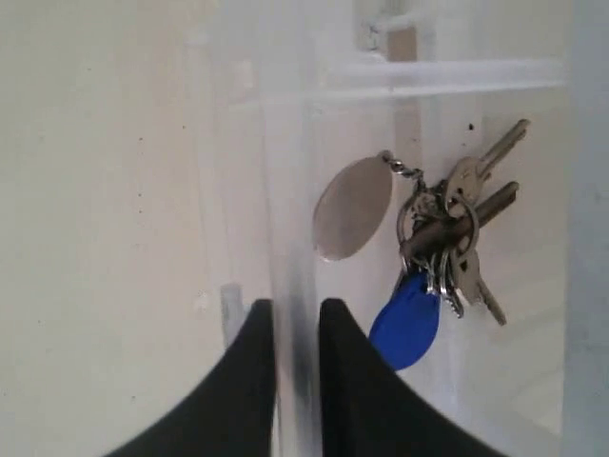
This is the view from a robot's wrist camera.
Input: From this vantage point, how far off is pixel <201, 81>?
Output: 27.4 cm.
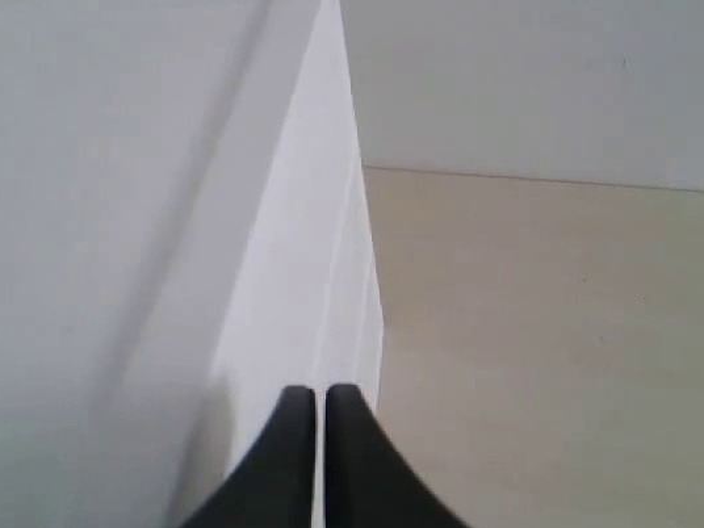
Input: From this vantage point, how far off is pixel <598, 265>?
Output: 43.2 cm.
